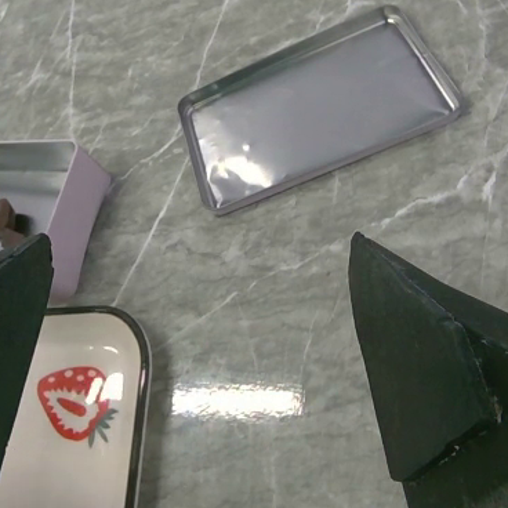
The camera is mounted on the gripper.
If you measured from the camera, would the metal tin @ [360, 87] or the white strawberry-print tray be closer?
the white strawberry-print tray

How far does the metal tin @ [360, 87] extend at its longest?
~197 millimetres

